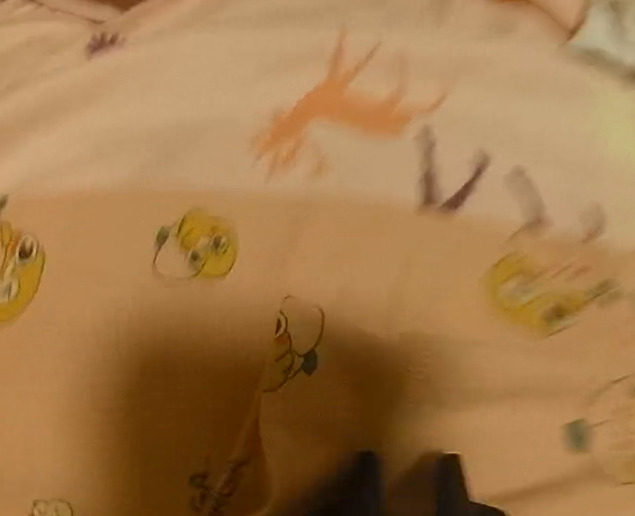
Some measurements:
Input: distance from camera to point (49, 227)? Answer in a sentence.
Output: Looking through the camera, point (49, 227) is about 0.143 m away.
Input: Is the small orange garment at (49, 375) farther from the camera than the pink bed cover at (258, 74), or is it the other way around? Answer in a sentence.
Output: Measured from the camera, the farther of the small orange garment at (49, 375) and the pink bed cover at (258, 74) is the pink bed cover.
Input: Where along the depth axis is point (467, 343), counting from the camera? Answer in a sentence.
Output: Point (467, 343) is at a depth of 0.135 m.
Input: Point (167, 56) is how far from the camera? Answer in a sentence.
Output: From the lens, point (167, 56) is about 0.183 m away.
